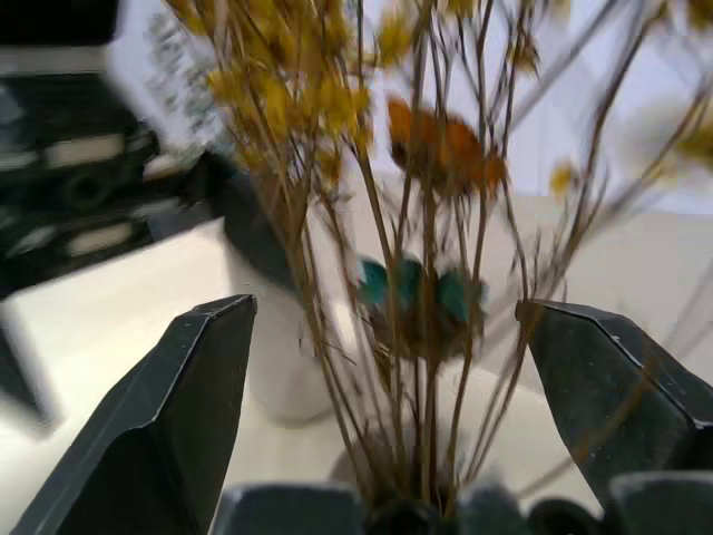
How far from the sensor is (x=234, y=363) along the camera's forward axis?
0.285ft

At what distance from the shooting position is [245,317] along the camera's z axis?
0.098 metres

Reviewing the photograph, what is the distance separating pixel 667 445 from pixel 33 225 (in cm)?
15.8

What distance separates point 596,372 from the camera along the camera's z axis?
0.249 ft

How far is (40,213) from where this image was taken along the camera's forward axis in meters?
0.129

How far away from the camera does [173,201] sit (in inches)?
6.14

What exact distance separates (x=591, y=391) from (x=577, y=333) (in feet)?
0.035

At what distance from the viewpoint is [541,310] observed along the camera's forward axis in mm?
95

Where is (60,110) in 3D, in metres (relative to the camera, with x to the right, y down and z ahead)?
(-0.084, -0.045, 0.126)

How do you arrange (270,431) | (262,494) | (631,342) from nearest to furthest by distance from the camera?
1. (262,494)
2. (631,342)
3. (270,431)

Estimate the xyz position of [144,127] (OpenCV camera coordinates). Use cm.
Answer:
(-6.4, -4.3, 13.4)

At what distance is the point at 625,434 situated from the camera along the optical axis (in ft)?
0.228

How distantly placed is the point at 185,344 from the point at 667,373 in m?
0.075

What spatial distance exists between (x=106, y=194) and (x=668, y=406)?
0.153 meters

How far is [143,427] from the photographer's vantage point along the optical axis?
0.057 metres

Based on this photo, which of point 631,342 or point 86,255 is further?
point 86,255

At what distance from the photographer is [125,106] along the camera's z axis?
0.133 m

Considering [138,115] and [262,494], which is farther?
[138,115]

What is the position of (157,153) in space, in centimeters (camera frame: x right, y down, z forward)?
(-6.2, -3.7, 14.1)

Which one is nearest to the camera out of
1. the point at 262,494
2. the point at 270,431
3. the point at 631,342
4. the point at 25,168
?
the point at 262,494

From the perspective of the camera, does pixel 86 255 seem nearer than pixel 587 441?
No

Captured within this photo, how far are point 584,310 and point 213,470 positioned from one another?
7.3 centimetres

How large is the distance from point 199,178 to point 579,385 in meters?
0.136
